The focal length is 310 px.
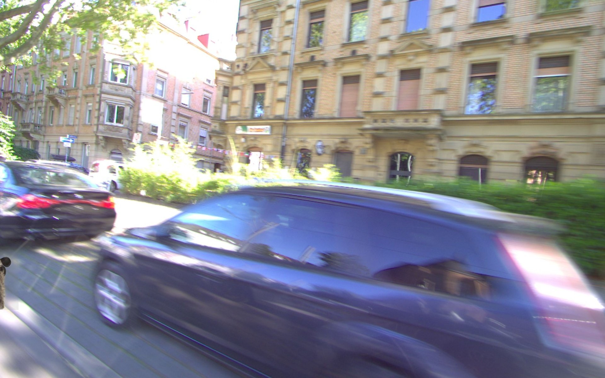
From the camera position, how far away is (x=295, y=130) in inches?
698

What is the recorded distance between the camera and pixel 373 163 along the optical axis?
15242 millimetres

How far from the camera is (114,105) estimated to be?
27610 mm

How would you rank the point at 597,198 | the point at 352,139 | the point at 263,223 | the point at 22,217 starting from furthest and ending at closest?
the point at 352,139 → the point at 597,198 → the point at 22,217 → the point at 263,223

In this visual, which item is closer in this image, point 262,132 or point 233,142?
point 262,132

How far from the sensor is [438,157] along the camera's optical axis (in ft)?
45.4

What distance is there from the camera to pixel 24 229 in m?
4.76

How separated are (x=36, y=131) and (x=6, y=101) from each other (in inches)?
478

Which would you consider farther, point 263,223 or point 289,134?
point 289,134

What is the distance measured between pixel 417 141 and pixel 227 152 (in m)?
11.6

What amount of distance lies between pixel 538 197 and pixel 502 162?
5836 mm

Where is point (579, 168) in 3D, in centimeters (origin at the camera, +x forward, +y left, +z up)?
(1146, -1017, 104)

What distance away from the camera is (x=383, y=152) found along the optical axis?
49.6ft

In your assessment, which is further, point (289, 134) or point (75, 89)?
point (75, 89)

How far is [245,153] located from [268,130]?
233 cm

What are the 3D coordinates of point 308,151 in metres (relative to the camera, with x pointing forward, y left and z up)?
(17.60, -0.27, 2.51)

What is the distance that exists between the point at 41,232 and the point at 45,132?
38.6 meters

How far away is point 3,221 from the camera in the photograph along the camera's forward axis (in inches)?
187

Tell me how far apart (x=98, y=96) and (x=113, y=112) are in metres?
2.86

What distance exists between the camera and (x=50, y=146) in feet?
109

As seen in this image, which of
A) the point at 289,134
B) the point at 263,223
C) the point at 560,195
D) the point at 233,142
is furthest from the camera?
the point at 233,142

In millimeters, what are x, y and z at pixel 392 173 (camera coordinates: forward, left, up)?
(15176, -4344, 1124)

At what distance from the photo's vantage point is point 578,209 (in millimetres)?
6928
